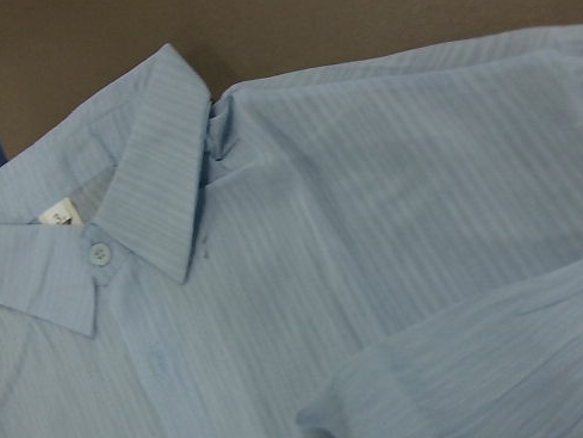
- is the collar at pixel (x=121, y=215) behind pixel (x=581, y=75) depth-wise
= yes
- i need the depth for pixel (x=394, y=57)
Give it in millimetres. Leave out the unit.
= 258
- What's the distance from my viewpoint to the cuff at pixel (x=454, y=430) in millimetres? Leave out the unit.
= 210
- Please estimate how far the cuff at pixel (x=454, y=430) lies from pixel (x=510, y=313). Give it in millimetres. Leave out the unit.
= 50
- Which is at less depth: pixel (x=510, y=313) or pixel (x=276, y=407)?
= pixel (x=510, y=313)
- Can you tell how far pixel (x=249, y=10) is from the camera in millimetres? Leave out the unit.
= 283
- How far is pixel (x=119, y=338) from me, looking through this camera in millimetres? Leave out the unit.
= 292
